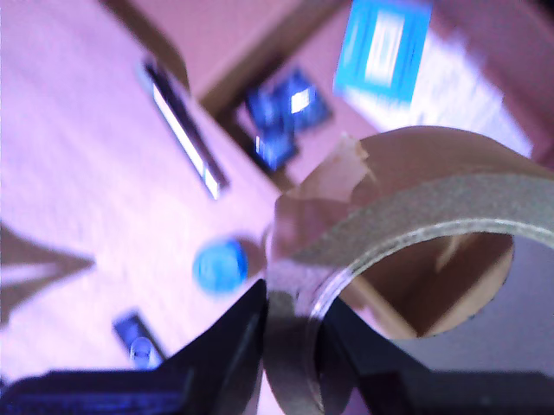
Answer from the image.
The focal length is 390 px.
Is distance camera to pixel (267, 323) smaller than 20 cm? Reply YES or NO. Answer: YES
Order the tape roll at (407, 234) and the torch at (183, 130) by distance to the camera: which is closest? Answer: The tape roll
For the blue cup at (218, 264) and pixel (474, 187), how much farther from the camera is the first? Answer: Approx. 17.4 cm
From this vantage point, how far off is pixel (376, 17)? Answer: Approx. 31.8 cm
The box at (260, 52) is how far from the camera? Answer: Approx. 26.7 cm
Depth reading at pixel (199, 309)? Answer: Approx. 30.2 cm
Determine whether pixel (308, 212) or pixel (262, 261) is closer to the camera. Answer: Pixel (308, 212)
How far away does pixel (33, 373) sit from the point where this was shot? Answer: Approx. 29.4 cm
